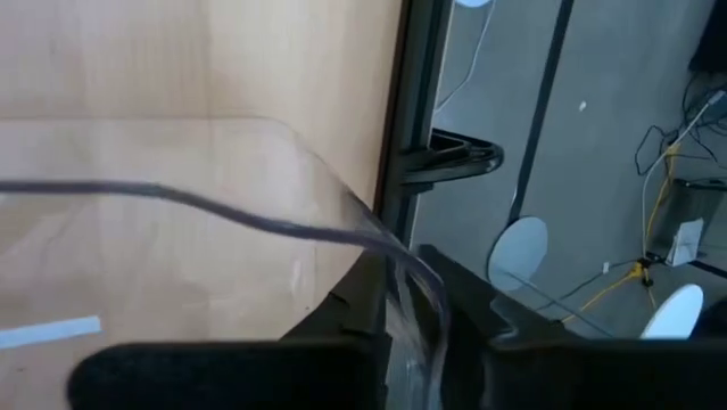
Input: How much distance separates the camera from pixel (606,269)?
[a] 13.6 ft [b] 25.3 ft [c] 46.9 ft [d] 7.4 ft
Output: d
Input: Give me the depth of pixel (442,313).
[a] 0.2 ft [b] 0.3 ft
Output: b
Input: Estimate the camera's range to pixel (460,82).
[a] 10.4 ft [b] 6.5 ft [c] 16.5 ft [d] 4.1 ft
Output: d
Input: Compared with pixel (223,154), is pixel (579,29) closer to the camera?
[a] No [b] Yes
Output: a
